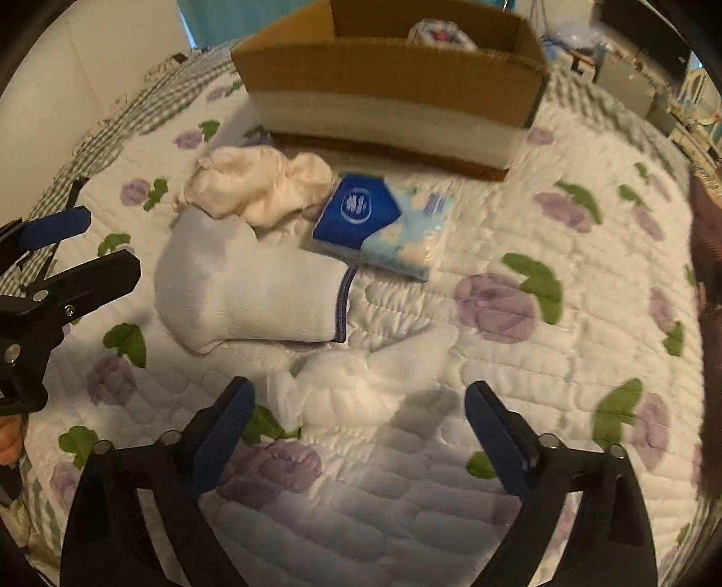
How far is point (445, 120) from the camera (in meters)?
0.145

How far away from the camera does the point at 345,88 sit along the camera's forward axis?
14.1cm

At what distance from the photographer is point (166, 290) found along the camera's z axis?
12.4 centimetres

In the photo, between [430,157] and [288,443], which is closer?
[288,443]

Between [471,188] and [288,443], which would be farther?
[471,188]

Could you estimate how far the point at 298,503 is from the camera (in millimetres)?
91

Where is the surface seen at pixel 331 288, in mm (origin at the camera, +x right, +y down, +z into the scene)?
(-13, -7, 128)

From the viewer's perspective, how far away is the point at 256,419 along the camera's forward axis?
12.1cm

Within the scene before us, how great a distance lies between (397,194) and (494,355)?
4.11 inches

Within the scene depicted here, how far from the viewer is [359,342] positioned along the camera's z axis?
0.145 m

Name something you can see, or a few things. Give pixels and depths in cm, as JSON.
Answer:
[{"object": "crumpled white fluffy cloth", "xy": [361, 384], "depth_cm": 11.1}]

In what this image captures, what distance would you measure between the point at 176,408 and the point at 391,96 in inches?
8.78

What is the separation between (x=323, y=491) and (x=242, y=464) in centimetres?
3.7

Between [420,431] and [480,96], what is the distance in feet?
0.610

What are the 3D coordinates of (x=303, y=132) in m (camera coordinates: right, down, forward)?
(-0.046, -0.141, 0.195)

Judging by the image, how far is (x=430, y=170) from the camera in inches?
7.44

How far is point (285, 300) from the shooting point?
12.6cm

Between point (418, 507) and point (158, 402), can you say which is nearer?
point (418, 507)
